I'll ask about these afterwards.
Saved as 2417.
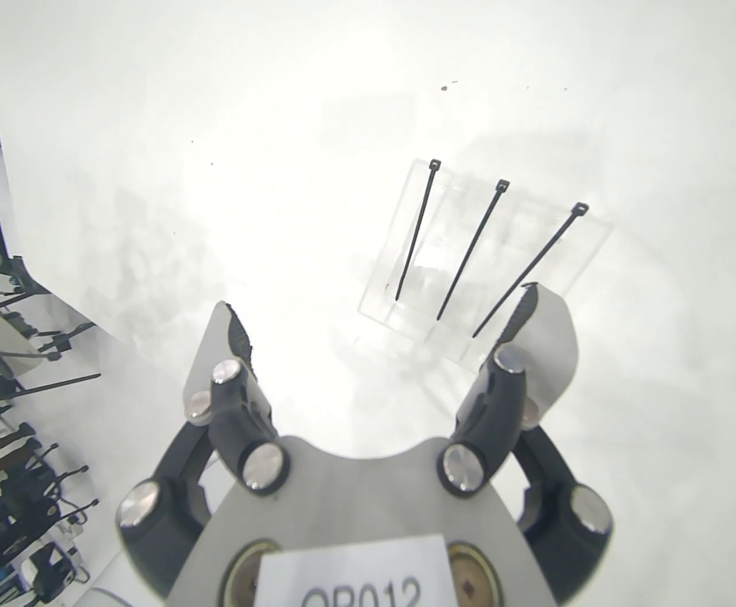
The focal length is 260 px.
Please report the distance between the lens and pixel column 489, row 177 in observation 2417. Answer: It's 0.147 m away.
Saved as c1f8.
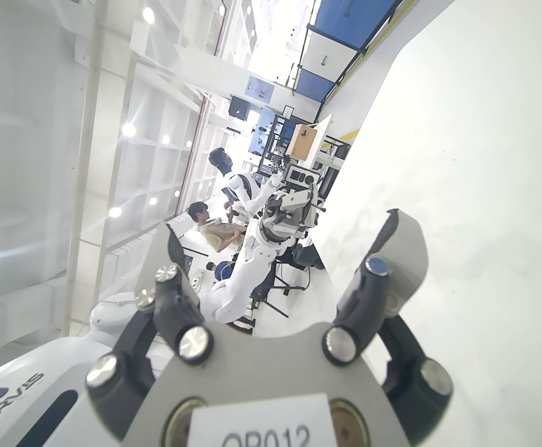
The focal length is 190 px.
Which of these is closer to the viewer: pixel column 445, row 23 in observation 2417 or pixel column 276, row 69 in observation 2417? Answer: It's pixel column 445, row 23 in observation 2417.
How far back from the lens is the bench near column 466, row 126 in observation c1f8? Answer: Roughly 0.231 m.
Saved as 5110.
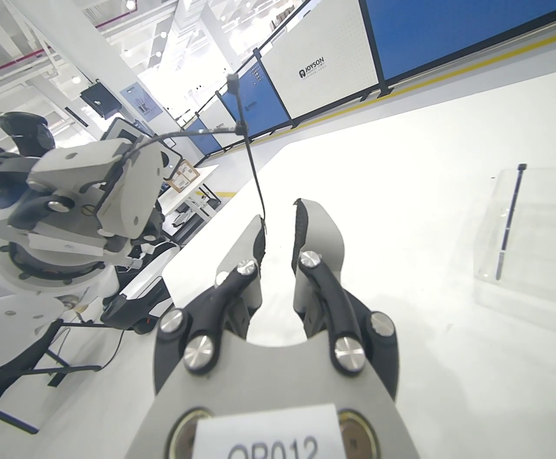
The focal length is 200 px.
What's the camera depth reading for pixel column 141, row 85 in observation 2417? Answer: Looks like 0.220 m.
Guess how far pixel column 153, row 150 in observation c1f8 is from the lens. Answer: I'd estimate 4.073 m.
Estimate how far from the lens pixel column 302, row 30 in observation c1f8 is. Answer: Pixel column 302, row 30 in observation c1f8 sits about 4.114 m away.
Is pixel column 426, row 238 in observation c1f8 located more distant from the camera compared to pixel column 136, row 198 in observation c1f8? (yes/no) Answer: no
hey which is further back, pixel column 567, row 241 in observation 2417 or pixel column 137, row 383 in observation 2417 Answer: Pixel column 137, row 383 in observation 2417 is deeper.
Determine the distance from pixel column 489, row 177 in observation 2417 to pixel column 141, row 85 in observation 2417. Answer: Somewhere around 0.300 m.
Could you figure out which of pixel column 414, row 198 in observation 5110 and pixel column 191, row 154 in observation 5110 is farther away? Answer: I'd go with pixel column 191, row 154 in observation 5110.
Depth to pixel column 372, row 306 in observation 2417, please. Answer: Roughly 0.197 m from the viewpoint.
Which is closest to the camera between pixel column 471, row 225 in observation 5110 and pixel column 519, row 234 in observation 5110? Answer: I'd say pixel column 519, row 234 in observation 5110.
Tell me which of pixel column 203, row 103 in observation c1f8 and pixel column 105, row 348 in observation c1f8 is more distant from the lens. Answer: Pixel column 203, row 103 in observation c1f8 sits farther back.
